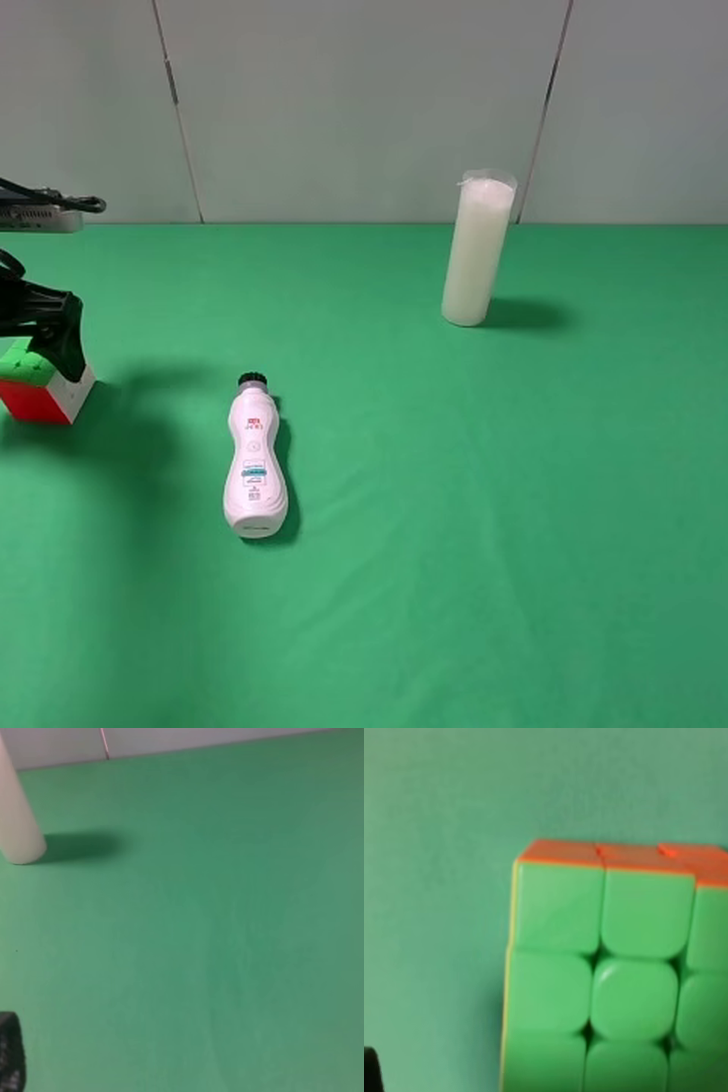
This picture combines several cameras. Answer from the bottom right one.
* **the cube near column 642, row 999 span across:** 0.021 metres
